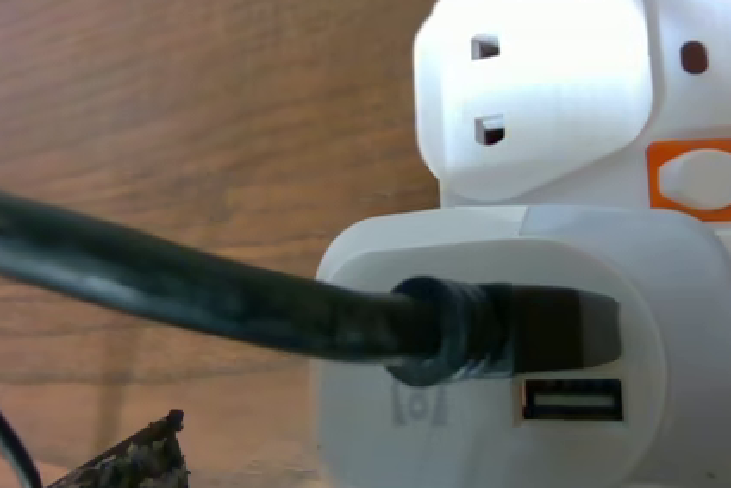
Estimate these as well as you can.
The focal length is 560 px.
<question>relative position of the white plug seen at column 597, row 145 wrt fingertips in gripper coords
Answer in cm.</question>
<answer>right: 2.8 cm, up: 4.5 cm and forward: 3.4 cm</answer>
